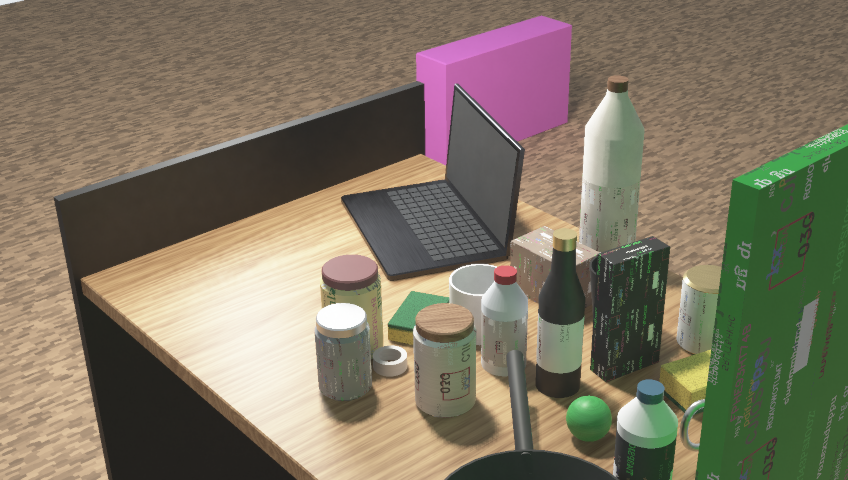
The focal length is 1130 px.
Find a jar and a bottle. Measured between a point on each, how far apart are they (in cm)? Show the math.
Jar: at (445, 360), depth ≈ 141.7 cm
Bottle: at (503, 321), depth ≈ 150.3 cm
Offset across the image ≈ 8.9 cm
Depth offset = 150.3 − 141.7 = 8.6 cm
Total distance = √(offset across the image² + depth offset²) = √(8.9² + 8.6²) = 12.4 cm
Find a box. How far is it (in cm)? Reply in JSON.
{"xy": [629, 307], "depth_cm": 148.9}
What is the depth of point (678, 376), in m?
1.47
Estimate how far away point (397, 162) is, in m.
2.16
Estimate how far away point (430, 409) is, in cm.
146.0
